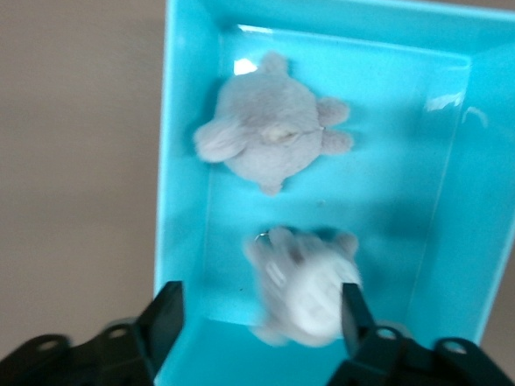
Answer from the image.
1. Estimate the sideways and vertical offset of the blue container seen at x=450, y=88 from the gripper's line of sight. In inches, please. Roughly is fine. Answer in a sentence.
The lateral and vertical move bringing the gripper in line with the blue container is 6 in to the right and 5 in up.
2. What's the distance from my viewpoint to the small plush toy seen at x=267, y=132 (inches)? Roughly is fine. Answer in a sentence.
Along the camera's viewing axis, the small plush toy seen at x=267, y=132 is 10 in out.
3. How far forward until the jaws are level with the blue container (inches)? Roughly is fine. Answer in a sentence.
The forward offset of the blue container from the gripper's fingertips along the gripper's pointing direction is 6 in.
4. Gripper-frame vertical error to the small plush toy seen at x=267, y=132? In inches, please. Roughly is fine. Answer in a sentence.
The gripper's vertical error to the small plush toy seen at x=267, y=132, expressed in its own frame, is 4 in up.
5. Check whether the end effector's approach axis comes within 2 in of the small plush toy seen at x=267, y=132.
no
